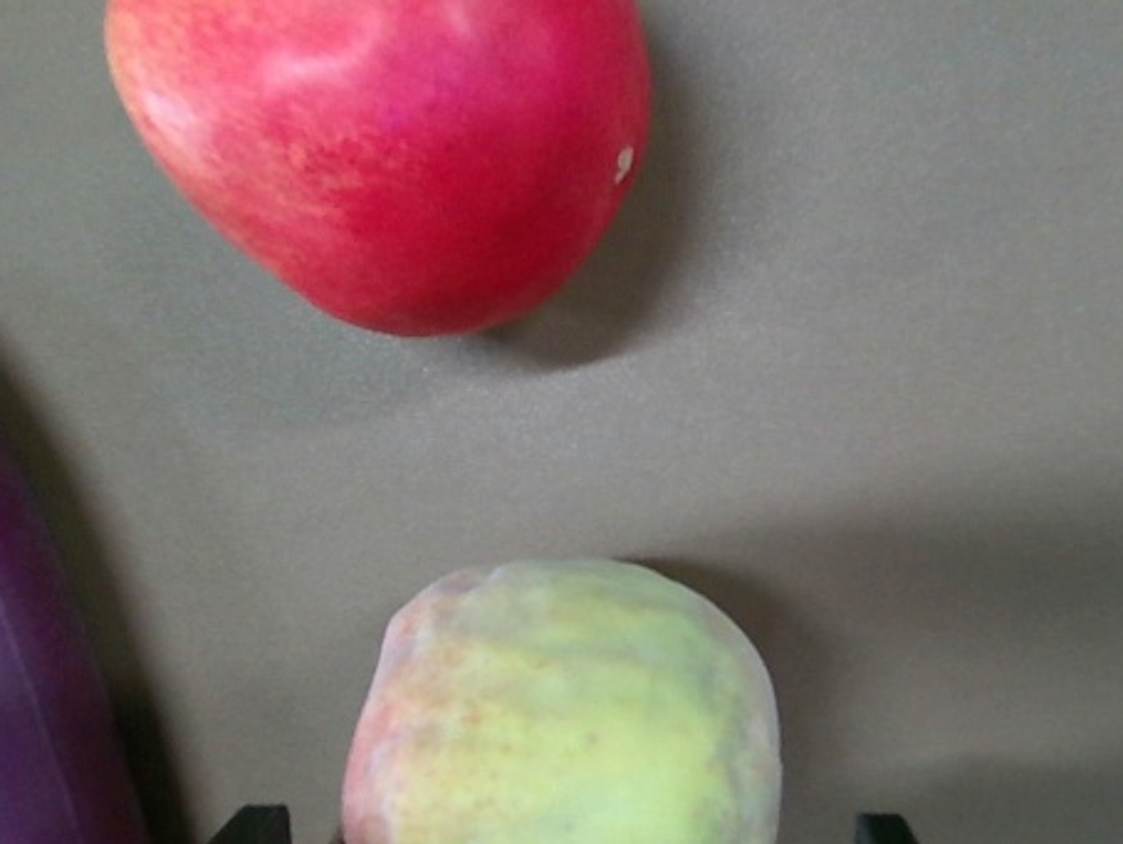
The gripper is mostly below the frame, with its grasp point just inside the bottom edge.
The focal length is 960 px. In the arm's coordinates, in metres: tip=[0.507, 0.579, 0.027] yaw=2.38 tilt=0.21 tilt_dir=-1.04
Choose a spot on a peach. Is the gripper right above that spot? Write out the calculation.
Peach: at (560, 805)
Going straight down, the gripper lands at: (581, 832)
Gap right in the picture ~ 0.007 m, ignoring height (the point only appears left of the landing spot because of the viewpoint)
Gap up in the picture ~ 0.020 m
Picture right, in the arm's axes = (cos(yaw), sin(yaw)) = (cos(2.38), sin(2.38)) = (-0.724, 0.690)
Picture up, in the arm's axes = (-sin(yaw), cos(yaw)) = (-0.690, -0.724)
Move = gap right * picture right + gap up * picture up = 0.007 * (-0.724, 0.690) + 0.020 * (-0.690, -0.724) = (-0.019, -0.010) m
Target = tip + move = (0.507, 0.579) + (-0.019, -0.010) = (0.488, 0.569) m
Distance to move = sqrt((-0.019)**2 + (-0.010)**2) = 0.021 m
Lined up (within 0.02 m)? 0.021 >= 0.02, so no
